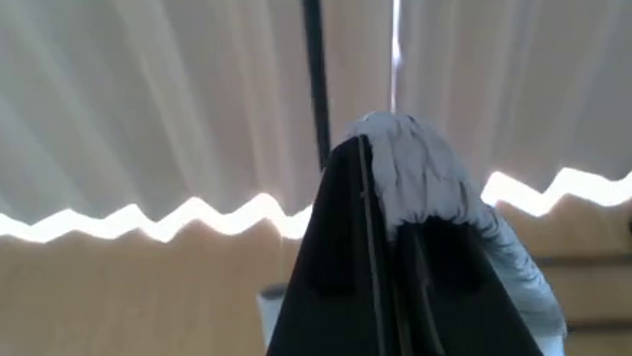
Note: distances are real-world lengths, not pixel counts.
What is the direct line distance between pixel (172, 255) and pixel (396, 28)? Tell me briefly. Roughly 76.4 cm.
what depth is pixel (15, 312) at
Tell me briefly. The camera is 112.6 cm from pixel (15, 312).
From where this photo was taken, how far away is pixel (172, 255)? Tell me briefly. 118.4 cm from the camera.
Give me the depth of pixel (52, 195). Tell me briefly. Somewhere near 117.7 cm.
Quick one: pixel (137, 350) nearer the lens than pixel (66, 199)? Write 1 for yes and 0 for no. 1
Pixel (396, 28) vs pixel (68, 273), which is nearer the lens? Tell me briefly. Pixel (396, 28) is closest.
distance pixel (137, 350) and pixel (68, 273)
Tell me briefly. ~30.2 cm
